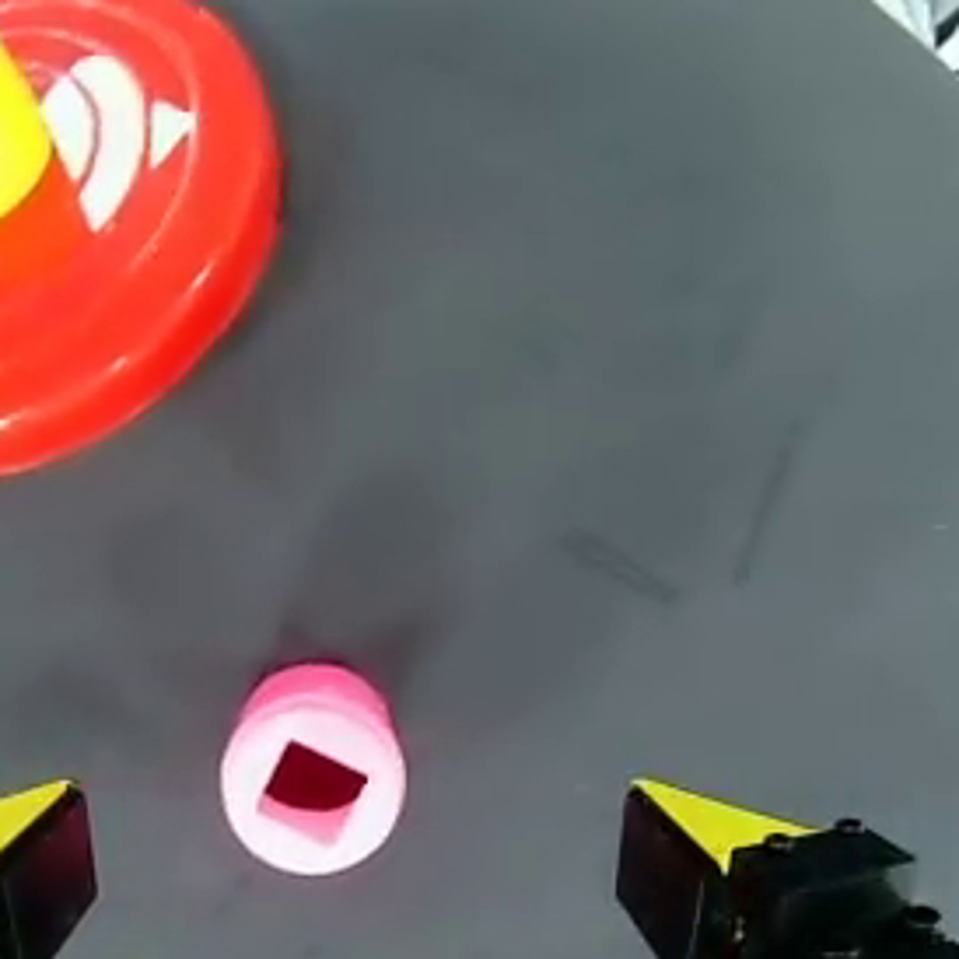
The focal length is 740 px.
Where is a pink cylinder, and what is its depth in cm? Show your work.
Location: (309, 768)
Opposite edges: (222, 770), (404, 770)
Apparent size = 404 - 222 = 182 px
Physical size: about 3.3 cm
Distance from the camera = focal length * physical size / apparent size = 740 * 3.3 / 182 = 13.4 cm
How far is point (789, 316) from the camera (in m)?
0.20
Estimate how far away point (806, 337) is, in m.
0.20
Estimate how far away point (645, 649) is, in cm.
19.0
